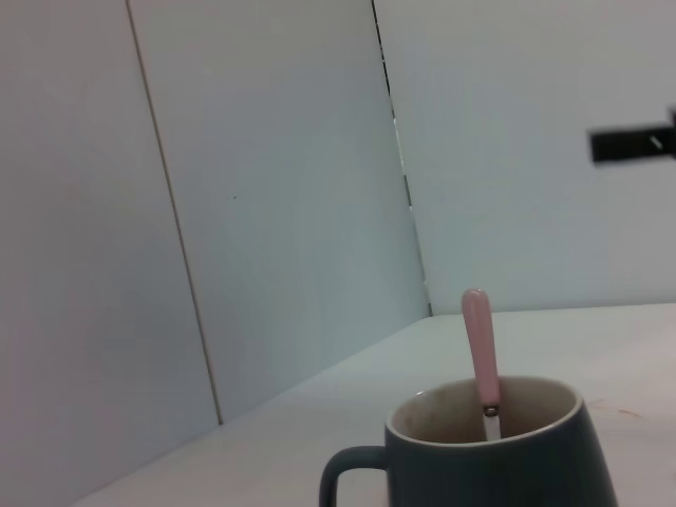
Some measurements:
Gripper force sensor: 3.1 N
Distance of the spot at pixel [223, 138] from the lens? (Unit: cm) Round it. Format: JSON

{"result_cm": 65}

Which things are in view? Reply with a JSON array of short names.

["dark mug", "utensil with pink handle", "white surface", "pale wall panels", "black object at the right edge"]

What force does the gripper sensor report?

The gripper force sensor reports 3.1 N.

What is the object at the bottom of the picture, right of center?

It is a dark mug with a handle.

Does the spot at pixel [105, 405] fall at a range of less than 30 cm from the camera? Format: JSON

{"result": false}

Can you estimate how far the cup @ [496, 455] is from the spot at pixel [223, 138]? (Unit: cm) Round it. Format: JSON

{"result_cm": 50}

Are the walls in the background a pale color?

Yes, the walls in the background are pale.

Please report the distance between the lens and the cup @ [496, 455]. (Unit: cm) Round it. Format: JSON

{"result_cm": 22}

